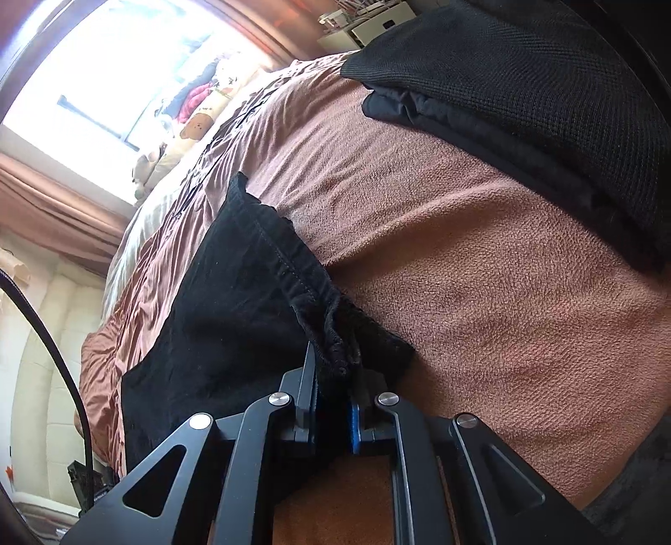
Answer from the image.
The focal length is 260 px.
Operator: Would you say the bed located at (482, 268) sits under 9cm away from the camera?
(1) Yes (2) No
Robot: (2) No
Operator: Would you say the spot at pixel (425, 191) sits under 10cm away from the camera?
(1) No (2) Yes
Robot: (1) No
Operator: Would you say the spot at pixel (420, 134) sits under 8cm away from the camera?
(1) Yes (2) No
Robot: (2) No
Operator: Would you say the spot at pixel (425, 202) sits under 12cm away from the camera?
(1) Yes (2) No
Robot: (2) No
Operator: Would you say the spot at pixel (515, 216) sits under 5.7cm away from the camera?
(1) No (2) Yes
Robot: (1) No
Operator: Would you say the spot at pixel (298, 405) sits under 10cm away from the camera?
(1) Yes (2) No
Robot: (1) Yes
